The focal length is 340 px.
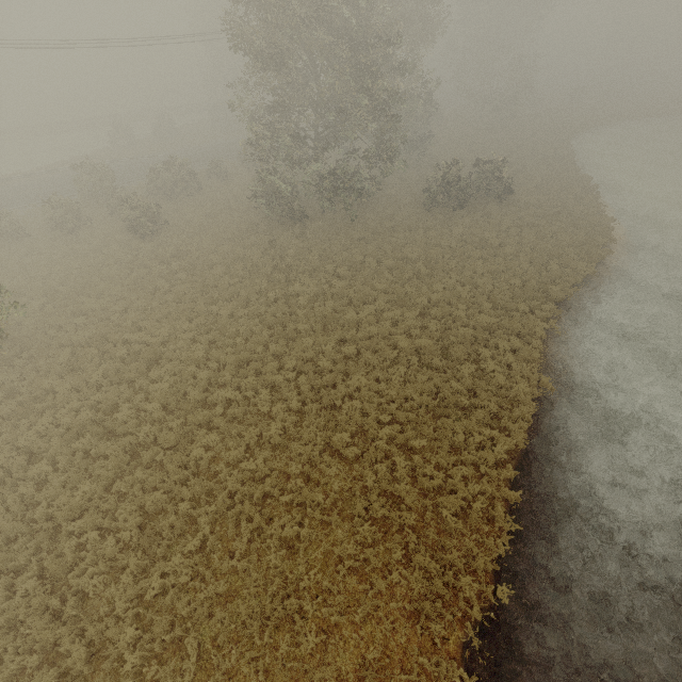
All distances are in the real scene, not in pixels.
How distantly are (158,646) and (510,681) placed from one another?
27.6 ft

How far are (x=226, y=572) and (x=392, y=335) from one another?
11.4 metres

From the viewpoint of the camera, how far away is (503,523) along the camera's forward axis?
32.2 feet

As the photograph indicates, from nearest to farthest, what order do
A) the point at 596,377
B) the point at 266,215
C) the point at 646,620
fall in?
the point at 646,620
the point at 596,377
the point at 266,215

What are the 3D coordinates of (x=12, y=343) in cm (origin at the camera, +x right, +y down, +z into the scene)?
(-1549, 13, 1606)

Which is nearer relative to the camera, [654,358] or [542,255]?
[654,358]

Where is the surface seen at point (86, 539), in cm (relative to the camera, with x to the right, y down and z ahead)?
(-770, 602, 1033)

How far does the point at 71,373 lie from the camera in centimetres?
1546

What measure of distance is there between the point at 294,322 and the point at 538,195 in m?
23.4

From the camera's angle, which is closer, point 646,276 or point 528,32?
point 646,276

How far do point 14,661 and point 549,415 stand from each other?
57.2 ft

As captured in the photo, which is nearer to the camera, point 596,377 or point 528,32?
point 596,377

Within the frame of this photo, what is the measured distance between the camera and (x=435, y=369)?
49.0ft

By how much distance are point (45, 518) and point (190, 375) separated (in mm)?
6383

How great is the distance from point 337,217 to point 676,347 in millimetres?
21344

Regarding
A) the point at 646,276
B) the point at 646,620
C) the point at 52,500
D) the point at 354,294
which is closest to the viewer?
the point at 646,620

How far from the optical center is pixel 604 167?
34.6m

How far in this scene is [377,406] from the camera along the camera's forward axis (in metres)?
13.6

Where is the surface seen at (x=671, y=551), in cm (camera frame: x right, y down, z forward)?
(945, 601, 973)
